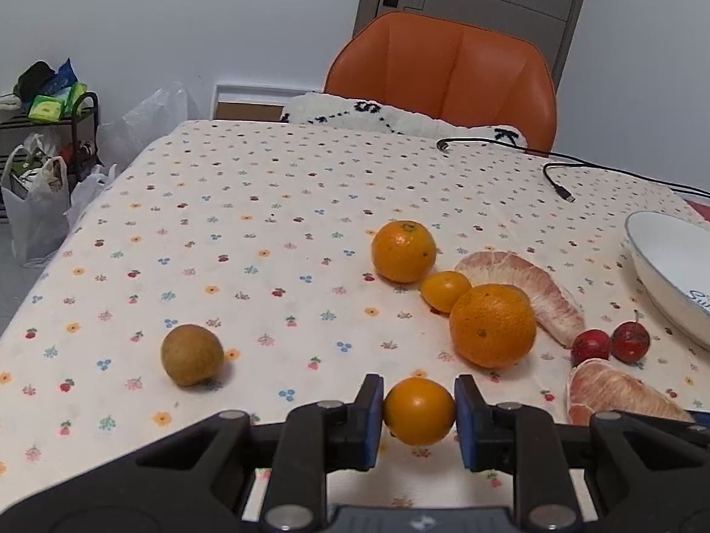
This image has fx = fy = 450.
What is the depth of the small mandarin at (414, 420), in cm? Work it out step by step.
Actual size ~ 2.2 cm
Opposite edges: (403, 443), (434, 382)
Apparent size = sqrt((434 - 403)**2 + (443 - 382)**2) = 68 px
Distance = focal length * actual size / apparent size = 450 * 2.2 / 68 = 14.6 cm
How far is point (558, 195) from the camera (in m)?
0.483
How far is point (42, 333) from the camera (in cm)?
16.5
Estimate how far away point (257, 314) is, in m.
0.221
